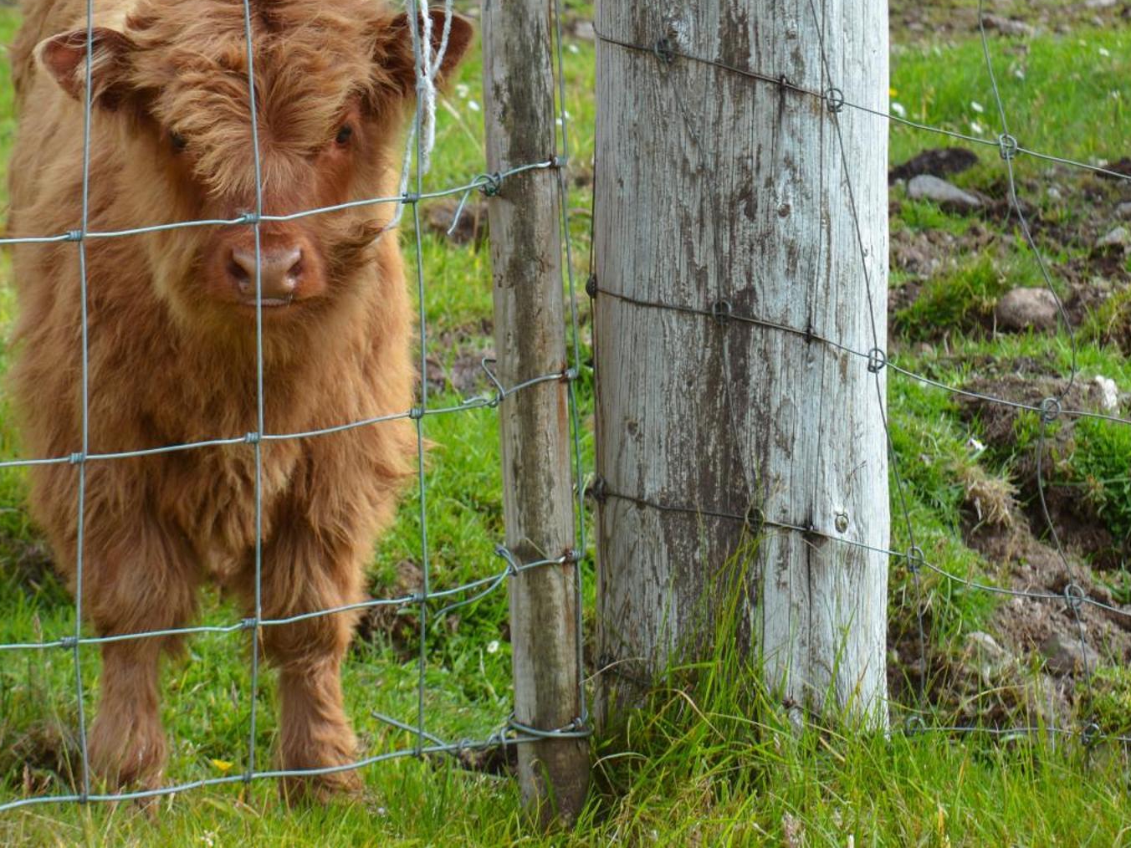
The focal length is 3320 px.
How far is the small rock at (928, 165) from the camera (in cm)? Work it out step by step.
Opposite edges: (891, 169), (977, 162)
Real size ~ 32.3 cm
Size in pixels = sqrt((977 - 891)**2 + (169 - 162)**2) = 86 px
Depth = focal length * real size / size in pixels = 3320 * 32.3 / 86 = 1246.9 cm
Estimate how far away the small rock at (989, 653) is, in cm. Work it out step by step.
Opposite edges: (966, 636), (1007, 673)
Real size ~ 12.9 cm
Size in pixels = sqrt((1007 - 966)**2 + (673 - 636)**2) = 55 px
Depth = focal length * real size / size in pixels = 3320 * 12.9 / 55 = 778.7 cm
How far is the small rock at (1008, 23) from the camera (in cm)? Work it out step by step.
Opposite edges: (981, 21), (1035, 31)
Real size ~ 26.2 cm
Size in pixels = sqrt((1035 - 981)**2 + (31 - 21)**2) = 55 px
Depth = focal length * real size / size in pixels = 3320 * 26.2 / 55 = 1581.5 cm
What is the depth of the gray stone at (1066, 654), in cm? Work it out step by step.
Opposite edges: (1042, 654), (1098, 654)
Real size ~ 13.1 cm
Size in pixels = 1098 - 1042 = 56 px
Depth = focal length * real size / size in pixels = 3320 * 13.1 / 56 = 776.6 cm
